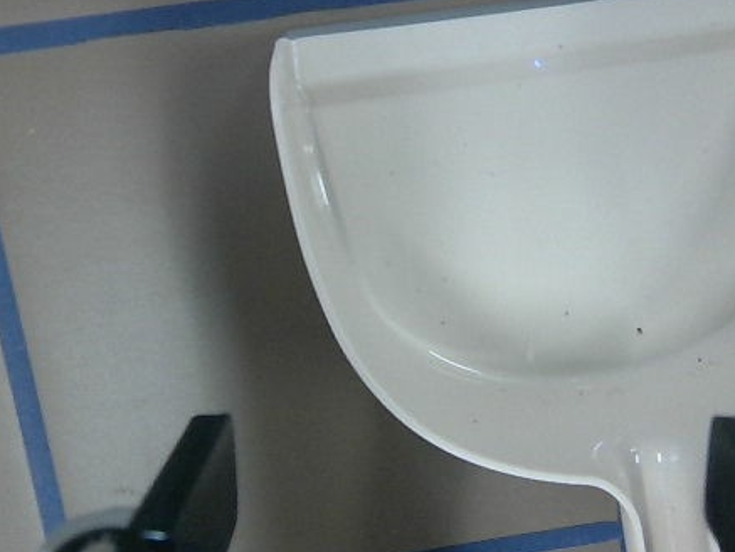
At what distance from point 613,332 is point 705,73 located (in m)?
0.110

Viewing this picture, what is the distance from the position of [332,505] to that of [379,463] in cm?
2.7

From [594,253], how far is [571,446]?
7.9 cm

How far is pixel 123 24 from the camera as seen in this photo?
11.17 inches

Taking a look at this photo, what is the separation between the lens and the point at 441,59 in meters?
0.283

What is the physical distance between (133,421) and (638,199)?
0.221 m

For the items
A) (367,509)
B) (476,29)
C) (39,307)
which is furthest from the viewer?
(367,509)

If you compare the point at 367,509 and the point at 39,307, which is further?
the point at 367,509

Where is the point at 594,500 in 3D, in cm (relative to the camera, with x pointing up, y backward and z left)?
(-9.5, -33.2, -9.7)

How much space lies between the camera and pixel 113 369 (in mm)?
312

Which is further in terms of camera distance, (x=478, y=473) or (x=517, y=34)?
(x=478, y=473)

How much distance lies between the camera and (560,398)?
30.9 centimetres

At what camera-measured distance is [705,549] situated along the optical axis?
0.897ft

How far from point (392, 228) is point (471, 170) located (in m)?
0.038

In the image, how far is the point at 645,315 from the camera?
0.319 metres

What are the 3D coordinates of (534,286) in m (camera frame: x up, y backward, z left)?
(-0.004, -0.315, -0.068)

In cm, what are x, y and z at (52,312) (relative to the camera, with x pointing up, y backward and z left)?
(-1.4, -30.6, 12.0)

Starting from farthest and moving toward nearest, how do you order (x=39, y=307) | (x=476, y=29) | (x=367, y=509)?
1. (x=367, y=509)
2. (x=39, y=307)
3. (x=476, y=29)

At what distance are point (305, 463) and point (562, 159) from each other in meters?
0.161

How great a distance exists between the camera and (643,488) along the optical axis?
27.9 centimetres

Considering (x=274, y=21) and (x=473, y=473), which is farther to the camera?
(x=473, y=473)

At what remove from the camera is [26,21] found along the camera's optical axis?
0.283 meters

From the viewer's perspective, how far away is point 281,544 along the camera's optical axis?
329 mm
